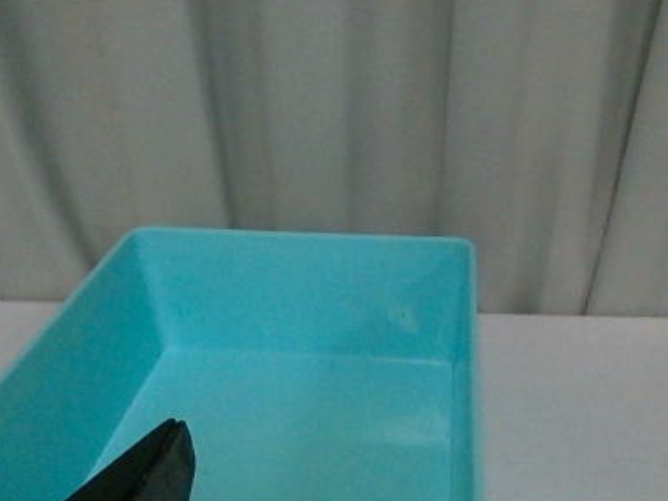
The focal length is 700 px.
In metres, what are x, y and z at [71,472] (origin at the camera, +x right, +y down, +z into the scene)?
(-0.152, 0.129, 0.417)

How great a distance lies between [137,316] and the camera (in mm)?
501

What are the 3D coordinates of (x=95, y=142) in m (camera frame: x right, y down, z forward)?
(-0.174, -0.079, 0.536)

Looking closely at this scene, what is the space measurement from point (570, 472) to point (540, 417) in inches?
1.97

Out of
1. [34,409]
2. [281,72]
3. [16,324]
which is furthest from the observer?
[16,324]

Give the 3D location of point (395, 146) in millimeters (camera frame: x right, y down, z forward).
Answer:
(45, -75, 507)

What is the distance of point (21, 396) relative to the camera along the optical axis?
14.77 inches

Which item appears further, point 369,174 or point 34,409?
point 369,174

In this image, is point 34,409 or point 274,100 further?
point 274,100

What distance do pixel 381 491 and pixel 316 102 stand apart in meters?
0.261

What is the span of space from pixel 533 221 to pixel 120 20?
0.319 metres

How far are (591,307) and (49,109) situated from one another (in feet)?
1.450

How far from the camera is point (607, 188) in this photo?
501mm

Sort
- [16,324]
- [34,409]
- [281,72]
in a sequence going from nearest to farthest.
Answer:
[34,409] → [281,72] → [16,324]

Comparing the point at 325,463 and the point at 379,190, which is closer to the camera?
the point at 325,463

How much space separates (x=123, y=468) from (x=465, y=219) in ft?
1.508

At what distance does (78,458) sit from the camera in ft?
1.395

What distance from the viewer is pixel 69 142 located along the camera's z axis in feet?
1.767

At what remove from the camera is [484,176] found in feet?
1.648

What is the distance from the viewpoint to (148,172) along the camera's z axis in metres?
0.527

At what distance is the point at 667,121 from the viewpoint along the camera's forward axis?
454mm

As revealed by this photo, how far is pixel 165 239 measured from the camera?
0.501 metres

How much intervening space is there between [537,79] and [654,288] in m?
0.206
